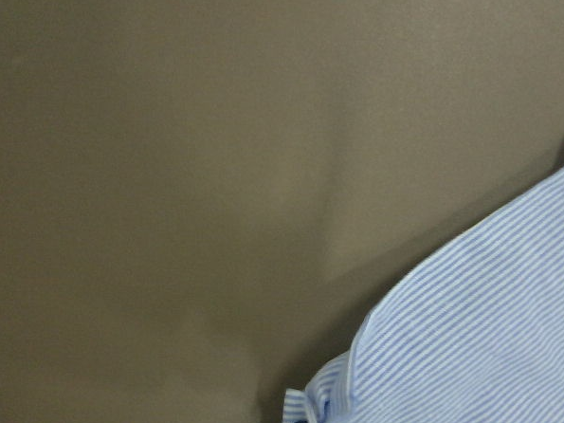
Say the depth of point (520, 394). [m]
0.185m
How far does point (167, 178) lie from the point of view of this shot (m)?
0.157m
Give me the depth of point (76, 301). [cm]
15.4cm
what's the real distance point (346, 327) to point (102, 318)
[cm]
9.1cm
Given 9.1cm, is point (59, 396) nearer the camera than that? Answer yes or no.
no
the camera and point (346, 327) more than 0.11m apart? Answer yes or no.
yes
